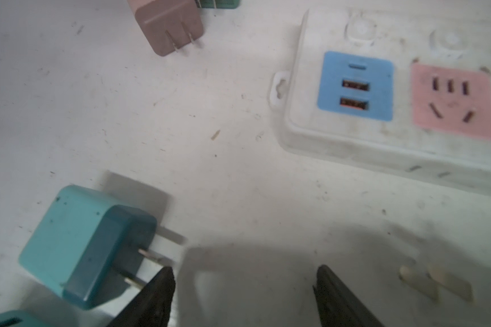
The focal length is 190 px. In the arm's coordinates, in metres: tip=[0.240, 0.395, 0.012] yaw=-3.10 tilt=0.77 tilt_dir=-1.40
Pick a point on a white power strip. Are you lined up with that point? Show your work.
White power strip: pixel (471, 161)
Spot straight below the gripper: (244, 272)
Error right in the picture ≈ 0.100 m
Error up in the picture ≈ 0.046 m
Picture right, in the arm's axes = (cos(yaw), sin(yaw)) = (cos(-3.10), sin(-3.10)) = (-0.999, -0.042)
Picture up, in the arm's axes = (-sin(yaw), cos(yaw)) = (0.042, -0.999)
Move = error right · picture right + error up · picture up = 0.100 · (-0.999, -0.042) + 0.046 · (0.042, -0.999) = (-0.098, -0.050) m
New position = tip + move = (0.240, 0.395) + (-0.098, -0.050) = (0.142, 0.345) m
Distance to move = √((-0.098)² + (-0.050)²) = 0.110 m
Lined up (within 0.02 m)? 0.110 ≥ 0.02, so no
